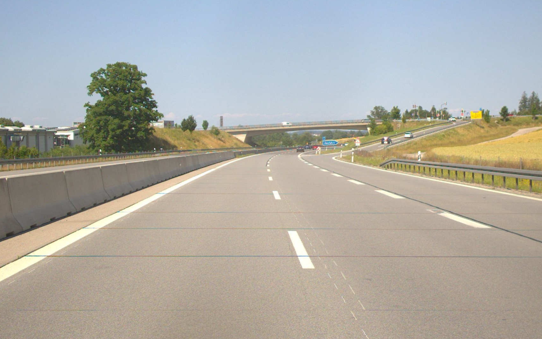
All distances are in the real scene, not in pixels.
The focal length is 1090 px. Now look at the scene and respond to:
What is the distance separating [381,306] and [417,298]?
0.69m

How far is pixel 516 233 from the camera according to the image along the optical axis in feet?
62.7

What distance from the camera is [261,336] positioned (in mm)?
8744

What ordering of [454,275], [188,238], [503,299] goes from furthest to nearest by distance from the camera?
1. [188,238]
2. [454,275]
3. [503,299]

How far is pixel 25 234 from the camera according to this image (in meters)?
19.3

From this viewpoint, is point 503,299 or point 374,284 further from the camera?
point 374,284

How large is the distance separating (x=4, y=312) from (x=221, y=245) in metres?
6.86

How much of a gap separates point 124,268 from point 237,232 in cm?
556

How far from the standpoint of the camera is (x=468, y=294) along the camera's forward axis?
11.3 meters

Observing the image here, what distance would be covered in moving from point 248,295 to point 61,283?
7.32ft

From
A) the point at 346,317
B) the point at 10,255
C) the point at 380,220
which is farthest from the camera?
the point at 380,220

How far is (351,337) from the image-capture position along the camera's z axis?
8.83 metres

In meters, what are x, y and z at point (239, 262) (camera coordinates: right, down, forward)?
(-0.41, 1.20, 14.21)

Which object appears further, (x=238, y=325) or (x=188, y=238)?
(x=188, y=238)

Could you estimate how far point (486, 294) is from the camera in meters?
11.3

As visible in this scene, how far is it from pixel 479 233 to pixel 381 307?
30.4 ft

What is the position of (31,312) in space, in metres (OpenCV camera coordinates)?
(-2.18, 1.29, 9.97)

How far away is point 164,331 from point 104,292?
2.53 metres

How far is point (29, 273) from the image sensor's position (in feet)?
42.4

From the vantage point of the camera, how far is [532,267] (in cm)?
1382

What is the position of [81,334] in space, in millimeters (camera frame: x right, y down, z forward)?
(-1530, 1323, 8846)

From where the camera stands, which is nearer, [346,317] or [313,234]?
[346,317]

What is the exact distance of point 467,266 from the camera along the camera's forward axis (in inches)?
547
